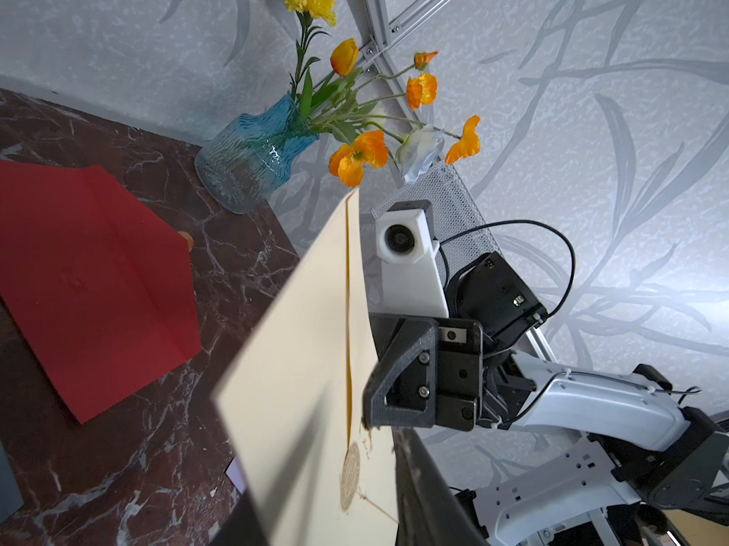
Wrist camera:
The approach depth from the fingertips to the red envelope at x=83, y=260 is about 7.7 inches.
To line up with the red envelope at x=83, y=260, the gripper must shift left.
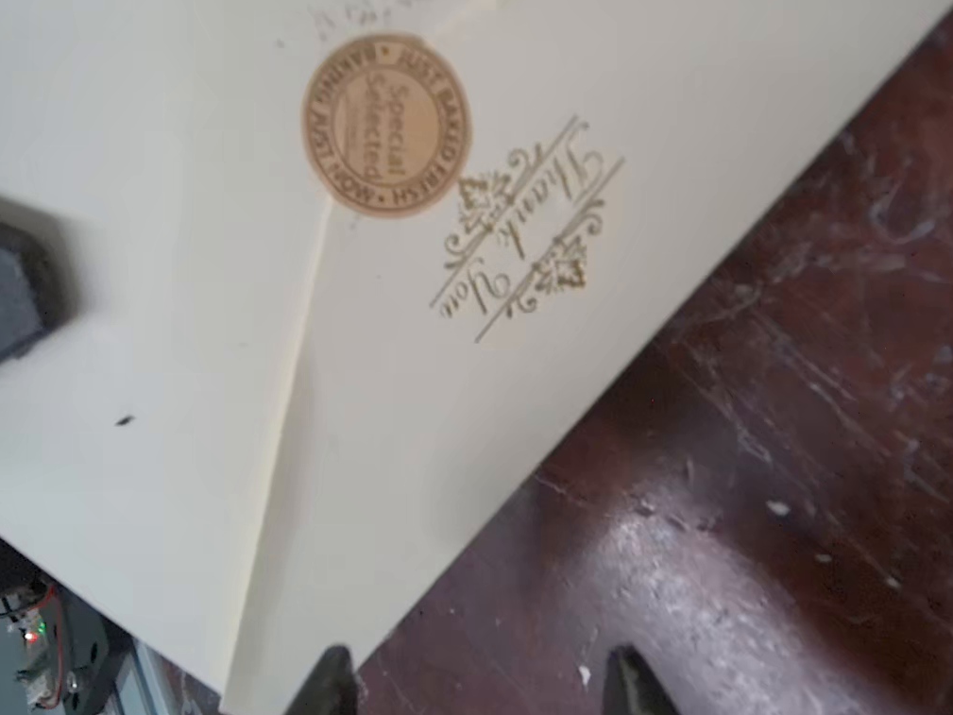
The approach depth from the fingertips to the envelope at x=423, y=31 is about 1.3 inches.
To line up with the round gold sticker at x=385, y=113, the gripper must shift left.
